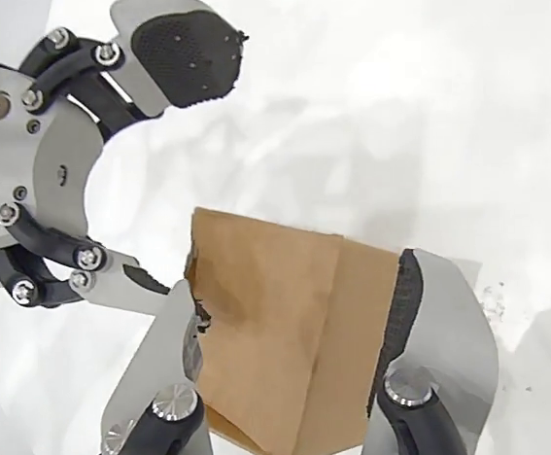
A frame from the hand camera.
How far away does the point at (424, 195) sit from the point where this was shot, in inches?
Roughly 9 in.
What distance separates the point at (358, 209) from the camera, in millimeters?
About 247 mm from the camera.
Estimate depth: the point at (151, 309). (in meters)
It's 0.18 m away.
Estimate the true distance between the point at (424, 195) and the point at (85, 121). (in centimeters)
roughly 15 cm
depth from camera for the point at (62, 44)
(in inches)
Approximately 8 in.
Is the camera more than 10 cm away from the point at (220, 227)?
yep
